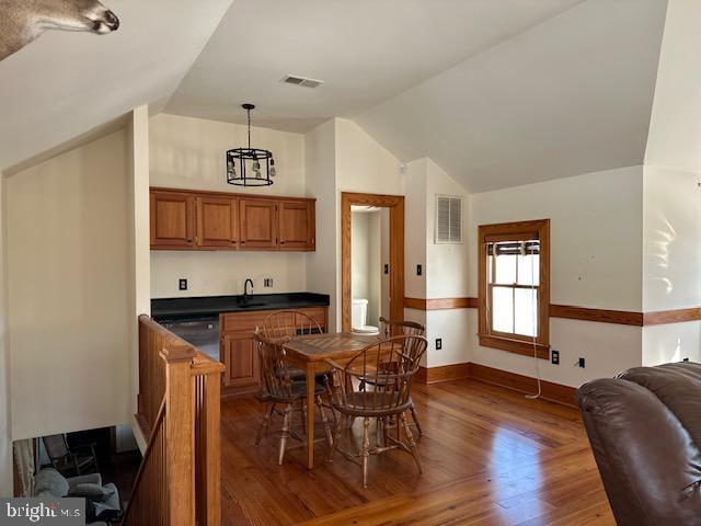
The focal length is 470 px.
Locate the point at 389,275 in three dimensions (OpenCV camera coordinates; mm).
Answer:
(482, 156, 5848)

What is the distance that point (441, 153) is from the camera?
518 centimetres

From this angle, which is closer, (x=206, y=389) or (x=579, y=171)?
(x=206, y=389)

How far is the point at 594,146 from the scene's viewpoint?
4.00 m

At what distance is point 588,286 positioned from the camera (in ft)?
14.2

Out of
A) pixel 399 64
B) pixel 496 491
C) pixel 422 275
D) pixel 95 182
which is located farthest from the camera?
pixel 422 275

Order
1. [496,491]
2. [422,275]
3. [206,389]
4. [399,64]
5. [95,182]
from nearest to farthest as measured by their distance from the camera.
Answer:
[206,389]
[496,491]
[399,64]
[95,182]
[422,275]

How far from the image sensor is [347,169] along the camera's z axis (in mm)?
5406

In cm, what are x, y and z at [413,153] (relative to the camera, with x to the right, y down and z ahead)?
(73, -126, 545)

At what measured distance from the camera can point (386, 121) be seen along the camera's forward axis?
5148 mm

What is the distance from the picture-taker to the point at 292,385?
3662mm

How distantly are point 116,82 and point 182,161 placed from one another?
230cm

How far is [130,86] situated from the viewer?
3.19 metres

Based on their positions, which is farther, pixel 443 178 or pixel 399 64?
pixel 443 178

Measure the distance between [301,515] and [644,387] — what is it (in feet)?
6.41

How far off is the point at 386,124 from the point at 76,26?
408 cm

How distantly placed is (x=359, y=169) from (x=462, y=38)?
7.34 ft

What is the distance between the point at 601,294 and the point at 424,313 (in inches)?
72.4

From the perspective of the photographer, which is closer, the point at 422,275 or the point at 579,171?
the point at 579,171

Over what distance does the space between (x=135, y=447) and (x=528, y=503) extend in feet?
14.8

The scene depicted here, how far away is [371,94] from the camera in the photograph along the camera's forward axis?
462cm

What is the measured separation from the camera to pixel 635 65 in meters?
3.17

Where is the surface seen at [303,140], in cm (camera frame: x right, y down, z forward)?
(-59, -155, 600)
